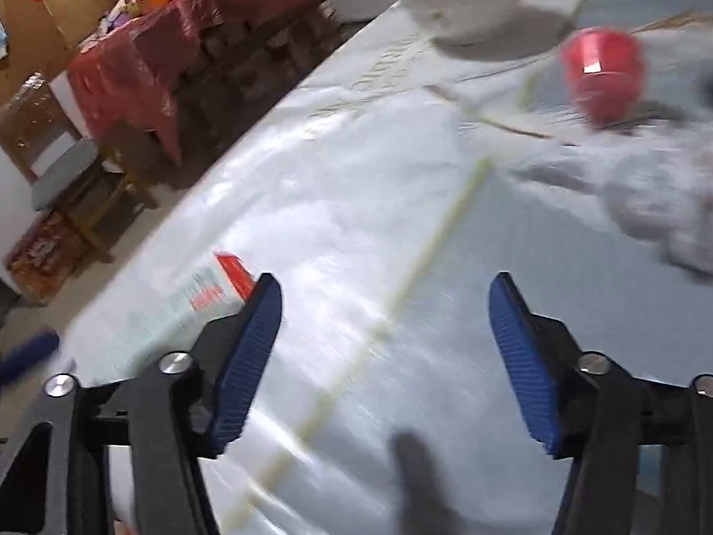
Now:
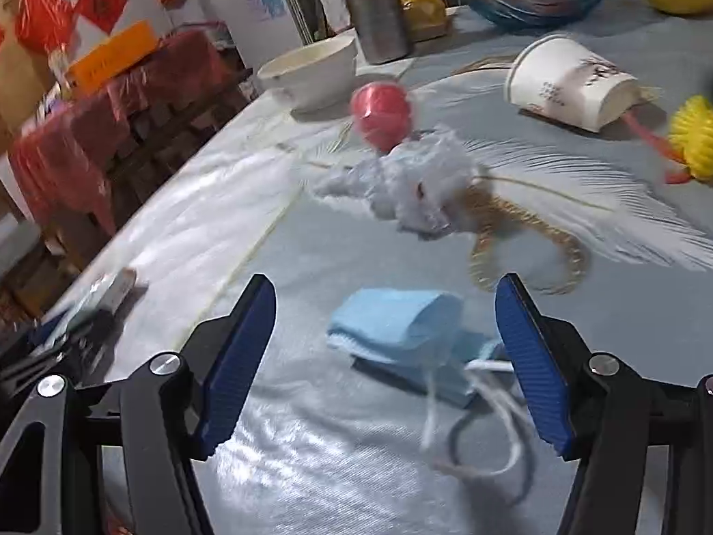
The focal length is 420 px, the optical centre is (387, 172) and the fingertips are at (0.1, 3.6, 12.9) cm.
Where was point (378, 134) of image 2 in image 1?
[603, 99]
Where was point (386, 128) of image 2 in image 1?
[614, 93]
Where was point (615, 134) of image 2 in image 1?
out of view
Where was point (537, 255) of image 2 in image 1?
out of view
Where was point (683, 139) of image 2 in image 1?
out of view
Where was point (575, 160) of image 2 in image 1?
out of view
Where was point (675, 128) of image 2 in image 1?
out of view
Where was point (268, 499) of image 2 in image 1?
out of view
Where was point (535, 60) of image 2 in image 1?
out of view
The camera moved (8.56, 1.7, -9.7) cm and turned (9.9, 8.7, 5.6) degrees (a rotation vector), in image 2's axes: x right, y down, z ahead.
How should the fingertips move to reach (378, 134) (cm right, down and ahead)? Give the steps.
Match in image 1: (603, 99)
Lens distortion: too large to triangulate
Depth ≈ 31.0 cm
Right of the camera = (x - centre x) × depth / focal length = (378 - 387) × 31.0 / 420 = -0.7 cm
Down from the camera = (y - centre y) × depth / focal length = (134 - 172) × 31.0 / 420 = -2.8 cm
From the fingertips = (right, down, depth) - fingertips = (-0.7, -2.8, 31.0) - (0.1, 3.6, 12.9) = (-0.8, -6.4, 18.1) cm
Is that point where the fingertips would close? no
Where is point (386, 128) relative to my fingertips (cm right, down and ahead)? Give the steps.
Match in image 1: (614, 93)
Lens distortion: too large to triangulate
Depth ≈ 30.9 cm
Right of the camera = (x - centre x) × depth / focal length = (386 - 387) × 30.9 / 420 = -0.1 cm
Down from the camera = (y - centre y) × depth / focal length = (128 - 172) × 30.9 / 420 = -3.2 cm
From the fingertips = (right, down, depth) - fingertips = (-0.1, -3.2, 30.9) - (0.1, 3.6, 12.9) = (-0.2, -6.8, 18.0) cm
Is that point where the fingertips would close? no
